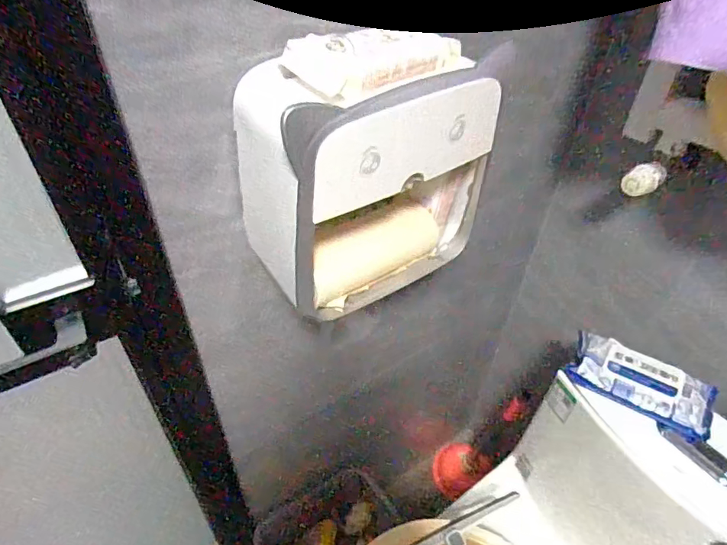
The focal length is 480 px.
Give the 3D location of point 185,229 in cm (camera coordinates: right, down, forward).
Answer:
(-18.0, -4.4, 47.1)

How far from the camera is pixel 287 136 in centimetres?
32.4

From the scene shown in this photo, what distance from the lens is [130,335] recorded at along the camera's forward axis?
0.467 meters

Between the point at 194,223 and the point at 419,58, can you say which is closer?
the point at 419,58

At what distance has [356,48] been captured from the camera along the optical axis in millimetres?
379

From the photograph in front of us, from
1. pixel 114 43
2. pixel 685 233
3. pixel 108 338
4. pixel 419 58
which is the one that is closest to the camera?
pixel 114 43

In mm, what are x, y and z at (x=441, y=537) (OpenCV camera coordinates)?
(112, 390, 721)

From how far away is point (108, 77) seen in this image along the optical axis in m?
0.348

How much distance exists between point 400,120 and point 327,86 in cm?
6.1

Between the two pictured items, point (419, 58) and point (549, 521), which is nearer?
point (419, 58)

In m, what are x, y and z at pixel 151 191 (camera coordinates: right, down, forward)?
(-0.195, -0.074, 0.423)

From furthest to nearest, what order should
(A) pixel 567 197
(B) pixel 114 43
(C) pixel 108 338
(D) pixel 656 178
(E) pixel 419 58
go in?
(A) pixel 567 197 > (D) pixel 656 178 > (C) pixel 108 338 > (E) pixel 419 58 > (B) pixel 114 43

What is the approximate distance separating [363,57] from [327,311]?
0.239 m

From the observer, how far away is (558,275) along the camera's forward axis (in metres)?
0.949

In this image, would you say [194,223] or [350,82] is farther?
[194,223]

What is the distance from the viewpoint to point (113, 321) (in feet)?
1.444

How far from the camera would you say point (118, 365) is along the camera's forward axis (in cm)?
46.8

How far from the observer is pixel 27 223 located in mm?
394

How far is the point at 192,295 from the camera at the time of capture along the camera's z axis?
52.4 centimetres

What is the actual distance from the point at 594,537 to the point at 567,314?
391mm

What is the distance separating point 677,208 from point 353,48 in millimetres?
654

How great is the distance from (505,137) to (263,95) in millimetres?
606

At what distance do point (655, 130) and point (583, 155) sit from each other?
0.672 ft
